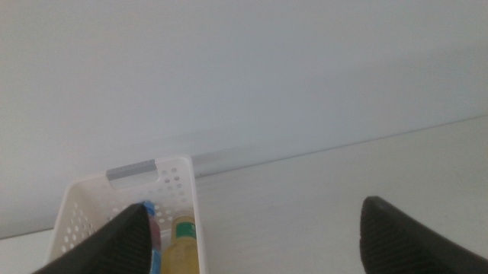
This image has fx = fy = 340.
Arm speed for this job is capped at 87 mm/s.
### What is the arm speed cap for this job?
The arm speed cap is 87 mm/s.

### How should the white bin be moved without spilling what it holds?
Keep it upright and move it slowly

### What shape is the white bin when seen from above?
Roughly rectangular with rounded corners

### sideways offset the spot located at (183, 247) vs gripper
Round it. Write numbers in words.
Nine centimetres left.

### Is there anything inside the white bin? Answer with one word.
Yes

